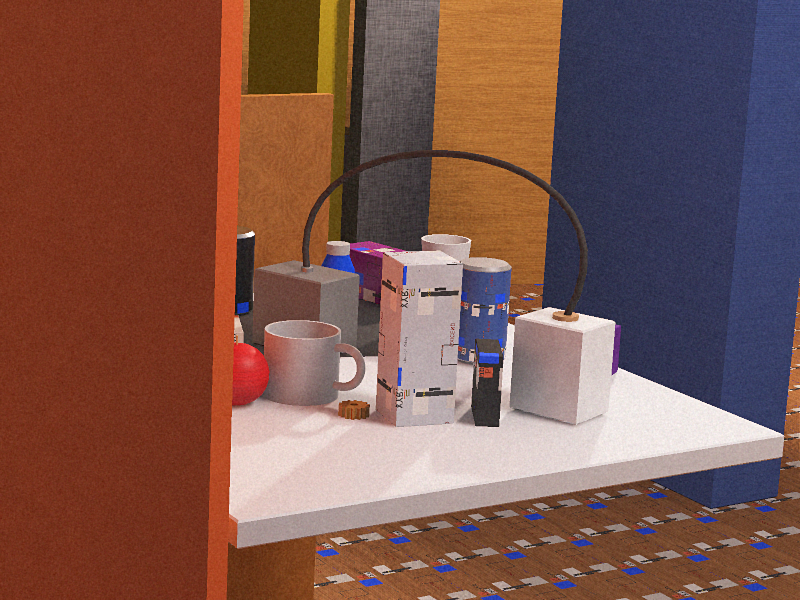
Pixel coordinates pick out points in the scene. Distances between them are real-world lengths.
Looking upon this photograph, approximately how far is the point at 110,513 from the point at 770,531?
203.6 centimetres

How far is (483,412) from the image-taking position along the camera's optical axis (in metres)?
1.967

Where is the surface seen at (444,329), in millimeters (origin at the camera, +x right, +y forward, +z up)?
(48, 1946, -32)

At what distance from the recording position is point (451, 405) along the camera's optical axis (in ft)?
6.463

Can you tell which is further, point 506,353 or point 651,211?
point 651,211

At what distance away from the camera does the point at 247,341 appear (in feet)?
7.432

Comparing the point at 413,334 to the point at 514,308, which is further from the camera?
the point at 514,308

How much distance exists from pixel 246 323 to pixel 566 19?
5.943 feet

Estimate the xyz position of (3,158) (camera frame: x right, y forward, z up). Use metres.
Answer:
(-0.439, 2.009, 0.157)

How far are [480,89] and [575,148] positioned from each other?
4.994ft

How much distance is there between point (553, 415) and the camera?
200.0 centimetres

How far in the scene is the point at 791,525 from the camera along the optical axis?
3.608 m

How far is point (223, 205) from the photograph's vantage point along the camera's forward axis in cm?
156.1

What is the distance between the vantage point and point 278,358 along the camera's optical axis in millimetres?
2009

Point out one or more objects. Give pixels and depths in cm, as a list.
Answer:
- mug (307, 363): 200.3 cm
- can (483, 304): 218.7 cm

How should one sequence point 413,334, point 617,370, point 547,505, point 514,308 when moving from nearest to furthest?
point 413,334 → point 617,370 → point 547,505 → point 514,308

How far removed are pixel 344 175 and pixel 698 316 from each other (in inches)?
63.15

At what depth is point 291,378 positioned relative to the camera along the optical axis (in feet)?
6.586
